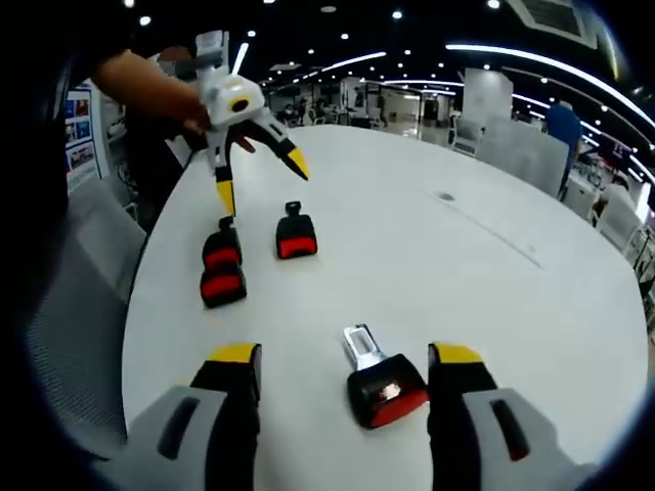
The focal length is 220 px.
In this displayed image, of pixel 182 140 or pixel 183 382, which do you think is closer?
pixel 183 382

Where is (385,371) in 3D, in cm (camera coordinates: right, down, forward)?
(3.4, 8.3, 12.9)

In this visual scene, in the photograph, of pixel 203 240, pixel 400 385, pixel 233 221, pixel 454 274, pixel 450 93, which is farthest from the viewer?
pixel 450 93

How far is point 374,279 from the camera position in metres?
0.240

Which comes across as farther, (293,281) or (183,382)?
(293,281)

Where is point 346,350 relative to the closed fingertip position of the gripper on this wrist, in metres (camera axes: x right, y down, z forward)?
(0.005, 0.025, 0.048)

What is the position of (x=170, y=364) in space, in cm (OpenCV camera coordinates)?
(-16.6, 11.4, 14.5)

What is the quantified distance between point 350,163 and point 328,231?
1.236 feet

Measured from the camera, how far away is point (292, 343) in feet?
0.589

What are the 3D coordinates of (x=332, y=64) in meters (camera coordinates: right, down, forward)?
(-0.121, -5.410, 4.569)

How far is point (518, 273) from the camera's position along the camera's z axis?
23.1 cm

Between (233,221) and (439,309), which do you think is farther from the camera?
(233,221)

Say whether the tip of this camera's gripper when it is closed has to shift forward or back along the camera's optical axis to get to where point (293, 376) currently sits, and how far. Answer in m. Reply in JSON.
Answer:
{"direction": "forward", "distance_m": 0.028}

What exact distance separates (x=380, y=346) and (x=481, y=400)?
0.130m

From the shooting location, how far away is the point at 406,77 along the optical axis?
439.8cm

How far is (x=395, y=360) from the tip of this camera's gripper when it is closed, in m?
0.044

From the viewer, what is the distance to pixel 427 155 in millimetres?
738

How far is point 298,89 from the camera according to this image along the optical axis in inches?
198.89

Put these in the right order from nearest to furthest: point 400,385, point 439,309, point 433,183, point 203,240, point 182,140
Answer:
1. point 400,385
2. point 439,309
3. point 203,240
4. point 433,183
5. point 182,140

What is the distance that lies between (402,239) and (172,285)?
1.087 ft

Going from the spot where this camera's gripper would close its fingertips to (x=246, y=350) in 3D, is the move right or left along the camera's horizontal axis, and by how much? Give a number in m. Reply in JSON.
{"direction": "left", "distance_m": 0.049}

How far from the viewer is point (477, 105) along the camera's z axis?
312.2cm

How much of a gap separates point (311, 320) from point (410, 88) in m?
6.778

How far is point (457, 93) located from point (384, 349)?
6044mm

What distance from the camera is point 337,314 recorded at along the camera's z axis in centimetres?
20.5

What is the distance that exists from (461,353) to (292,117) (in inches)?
253.50

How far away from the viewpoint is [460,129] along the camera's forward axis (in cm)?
223.2
